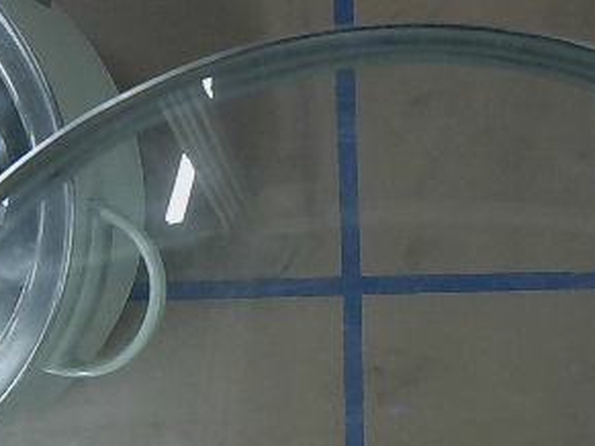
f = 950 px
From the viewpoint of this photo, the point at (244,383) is 50.8 centimetres away.
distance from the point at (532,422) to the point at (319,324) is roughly 12.8 centimetres
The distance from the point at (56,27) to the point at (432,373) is 25.1 centimetres.
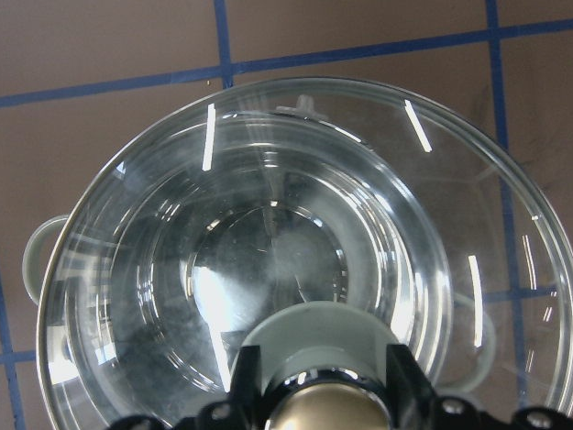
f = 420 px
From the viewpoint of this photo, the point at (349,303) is 30.0 centimetres away.
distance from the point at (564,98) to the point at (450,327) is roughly 25.5 centimetres
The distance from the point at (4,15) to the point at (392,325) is 42.8 centimetres.
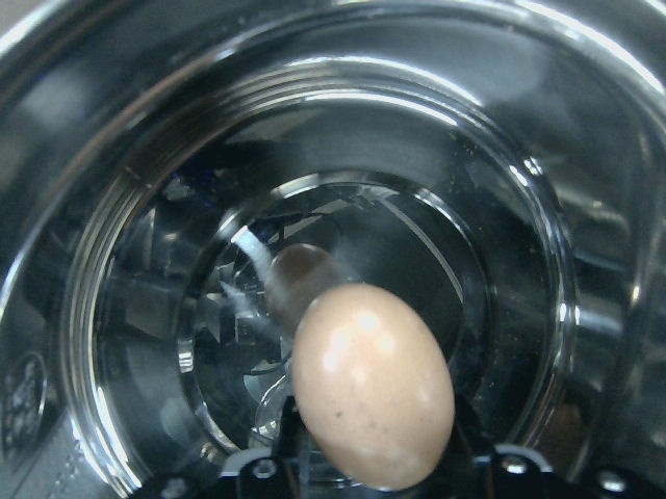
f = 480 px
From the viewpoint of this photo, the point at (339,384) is 13.3 centimetres away.
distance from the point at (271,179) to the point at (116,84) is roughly 7.7 centimetres
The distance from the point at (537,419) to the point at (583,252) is 7.3 centimetres.
